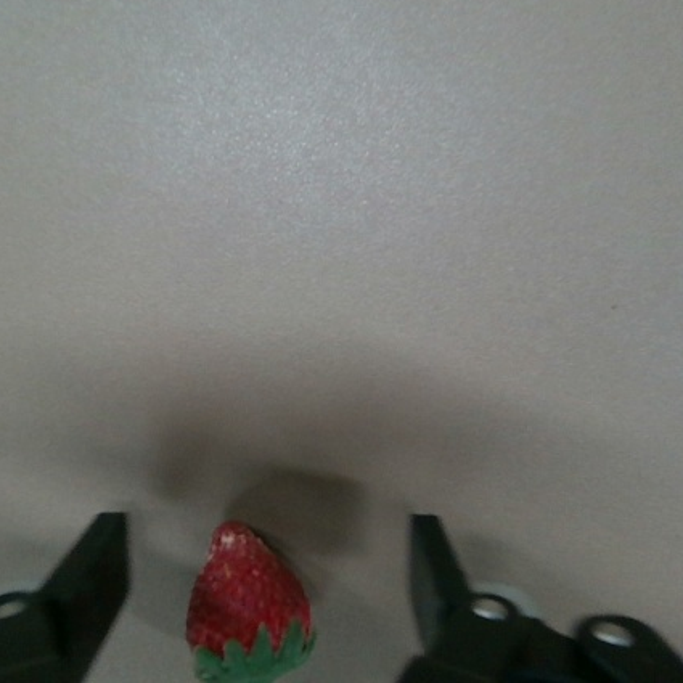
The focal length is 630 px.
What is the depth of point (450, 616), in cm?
11.0
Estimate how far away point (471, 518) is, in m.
0.163
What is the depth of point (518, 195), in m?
0.158
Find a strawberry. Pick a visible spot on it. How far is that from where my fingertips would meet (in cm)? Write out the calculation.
Where the fingertips would meet: at (268, 539), depth ≈ 16.4 cm
Strawberry: at (249, 627), depth ≈ 14.0 cm
Ahead = object depth - fingertip depth = 14.0 - 16.4 = -2.4 cm
Right of the fingertips ≈ -0.3 cm
Down from the fingertips ≈ 1.1 cm
Straight-line distance = √(ahead² + right² + down²) = √((-2.4)² + (-0.3)² + 1.1²) = 2.7 cm
